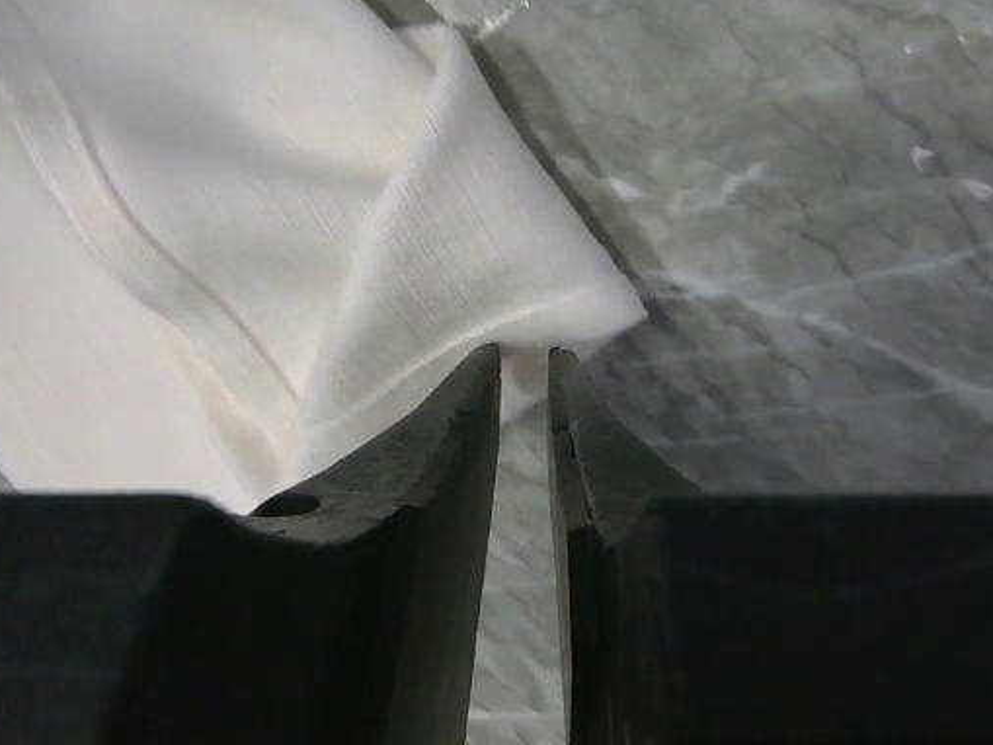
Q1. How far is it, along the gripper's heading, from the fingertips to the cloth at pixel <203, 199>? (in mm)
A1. 42

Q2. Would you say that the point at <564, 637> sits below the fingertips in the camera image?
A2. yes

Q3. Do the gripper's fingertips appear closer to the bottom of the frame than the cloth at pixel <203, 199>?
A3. yes

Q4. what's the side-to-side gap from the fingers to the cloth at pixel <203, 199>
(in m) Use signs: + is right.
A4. -0.073

